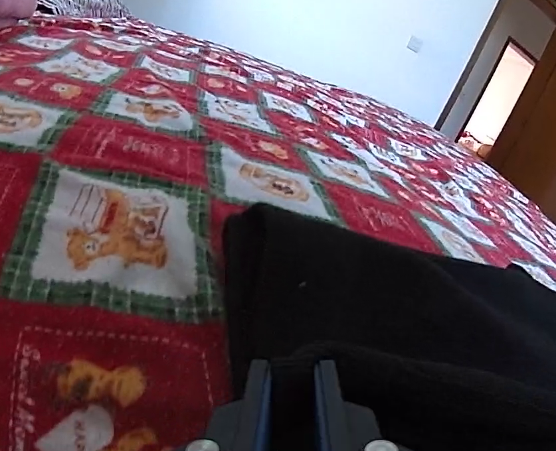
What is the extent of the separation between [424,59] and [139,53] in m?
2.403

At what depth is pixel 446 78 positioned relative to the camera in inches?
100.39

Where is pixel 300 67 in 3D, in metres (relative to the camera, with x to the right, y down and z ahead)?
(0.133, -0.986, 2.388)

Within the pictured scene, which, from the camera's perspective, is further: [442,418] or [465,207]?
[465,207]

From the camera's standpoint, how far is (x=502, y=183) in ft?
3.818

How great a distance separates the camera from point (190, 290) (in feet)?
0.535

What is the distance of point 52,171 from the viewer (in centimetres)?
18.8

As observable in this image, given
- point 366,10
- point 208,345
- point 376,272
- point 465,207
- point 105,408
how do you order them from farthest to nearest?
point 366,10 > point 465,207 > point 376,272 > point 208,345 > point 105,408

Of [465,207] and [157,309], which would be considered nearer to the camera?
[157,309]

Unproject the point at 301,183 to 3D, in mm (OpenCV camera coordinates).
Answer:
(18, -32, 309)

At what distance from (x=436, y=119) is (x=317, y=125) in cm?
243.9

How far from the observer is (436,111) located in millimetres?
2666

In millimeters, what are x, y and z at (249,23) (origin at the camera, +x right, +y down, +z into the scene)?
(-174, -1202, 2196)

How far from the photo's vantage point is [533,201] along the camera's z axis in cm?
260.2

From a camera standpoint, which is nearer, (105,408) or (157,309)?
(105,408)

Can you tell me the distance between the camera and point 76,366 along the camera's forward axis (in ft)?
0.393

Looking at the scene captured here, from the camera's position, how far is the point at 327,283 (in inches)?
6.35

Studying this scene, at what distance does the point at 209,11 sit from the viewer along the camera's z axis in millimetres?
2110

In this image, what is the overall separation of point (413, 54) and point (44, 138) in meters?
2.683

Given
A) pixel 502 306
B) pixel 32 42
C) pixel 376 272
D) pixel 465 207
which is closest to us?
pixel 376 272

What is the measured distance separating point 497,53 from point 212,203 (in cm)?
509.4

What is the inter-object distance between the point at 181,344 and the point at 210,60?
2.541 ft

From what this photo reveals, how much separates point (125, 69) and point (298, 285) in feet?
1.423
